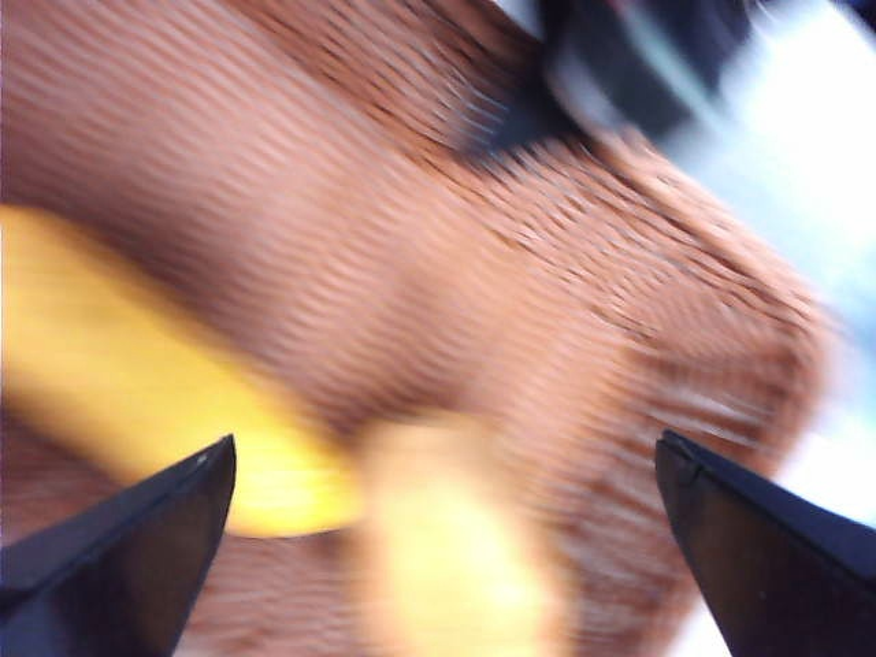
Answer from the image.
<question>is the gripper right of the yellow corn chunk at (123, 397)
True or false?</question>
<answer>True</answer>
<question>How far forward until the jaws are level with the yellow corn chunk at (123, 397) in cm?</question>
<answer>5.9 cm or so.</answer>
